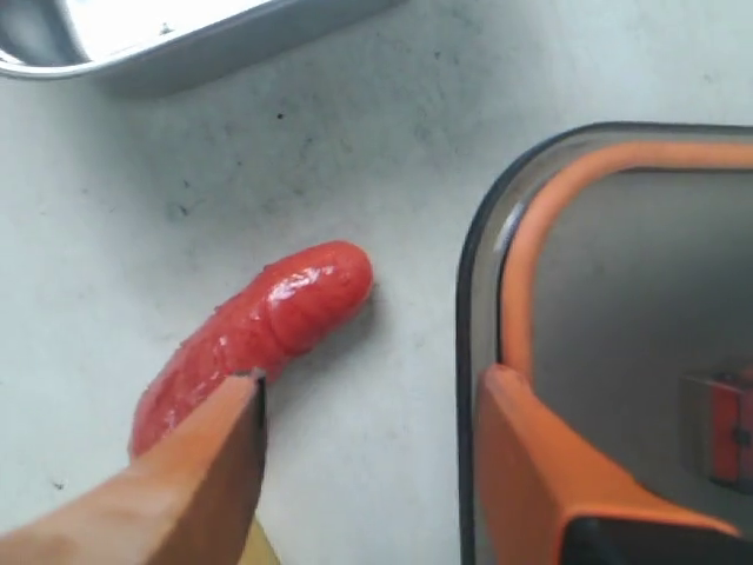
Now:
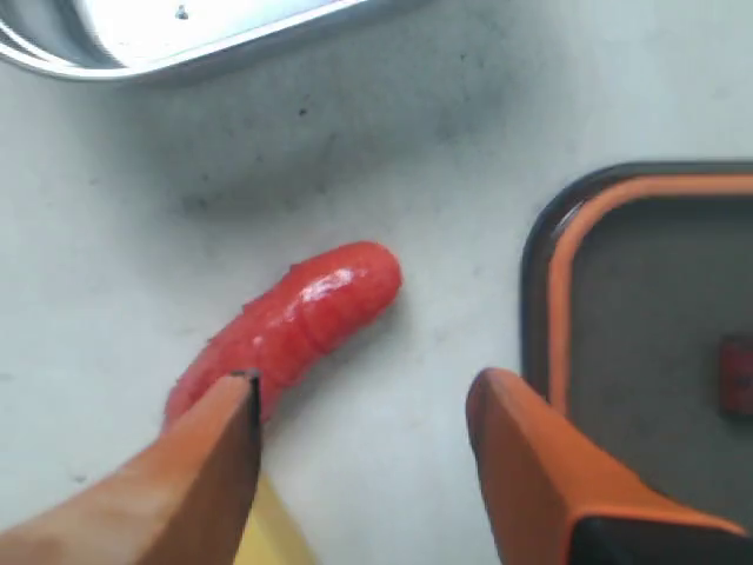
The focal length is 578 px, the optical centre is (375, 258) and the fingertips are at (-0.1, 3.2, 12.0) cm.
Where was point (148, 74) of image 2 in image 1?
[110, 66]
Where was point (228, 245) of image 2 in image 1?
[207, 250]
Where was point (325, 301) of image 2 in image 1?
[290, 299]
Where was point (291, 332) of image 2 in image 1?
[256, 332]
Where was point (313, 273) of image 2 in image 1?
[282, 272]
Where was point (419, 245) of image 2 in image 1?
[396, 247]
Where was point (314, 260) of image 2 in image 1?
[286, 260]
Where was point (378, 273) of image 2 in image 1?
[345, 270]
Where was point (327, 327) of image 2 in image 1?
[292, 326]
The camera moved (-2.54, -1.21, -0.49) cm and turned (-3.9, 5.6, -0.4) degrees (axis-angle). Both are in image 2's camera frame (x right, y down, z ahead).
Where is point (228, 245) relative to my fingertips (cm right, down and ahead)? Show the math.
In image 1: (207, 250)
Lens distortion: small
Corrected for the turn = (207, 250) rotated by (3.9, -5.6, 0.4) degrees = (143, 208)
Parallax in x = 143 - 228 = -85 px
Pixels from centre = 143 - 375 = -232 px
Depth = (focal length * move right - pixels from centre * move ahead) / parallax = (578 * (-2.54) - (-232) * (-0.49)) / (-85) = (-1468.12 - 113.68) / (-85) = -1581.8 / (-85) = 18.6 cm
Right of the camera = (x - centre x) * depth / focal length = (228 - 375) * 18.6 / 578 = -4.7 cm
Down from the camera = (y - centre y) * depth / focal length = (245 - 258) * 18.6 / 578 = -0.4 cm
Offset = (right, down, depth) - fingertips = (-4.7, -0.4, 18.6) - (-0.1, 3.2, 12.0) = (-4.6, -3.6, 6.6) cm
Would the fingertips close on that exact spot? no
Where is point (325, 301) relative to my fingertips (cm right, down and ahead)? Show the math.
In image 1: (290, 299)
Lens distortion: small
Corrected for the turn = (290, 299) rotated by (3.9, -5.6, 0.4) degrees = (231, 259)
Parallax in x = 231 - 325 = -94 px
Pixels from centre = 231 - 375 = -144 px
Depth = (focal length * move right - pixels from centre * move ahead) / parallax = (578 * (-2.54) - (-144) * (-0.49)) / (-94) = (-1468.12 - 70.56) / (-94) = -1538.68 / (-94) = 16.4 cm
Right of the camera = (x - centre x) * depth / focal length = (325 - 375) * 16.4 / 578 = -1.4 cm
Down from the camera = (y - centre y) * depth / focal length = (301 - 258) * 16.4 / 578 = 1.2 cm
Offset = (right, down, depth) - fingertips = (-1.4, 1.2, 16.4) - (-0.1, 3.2, 12.0) = (-1.3, -2.0, 4.4) cm
Would the fingertips close on that exact spot? no
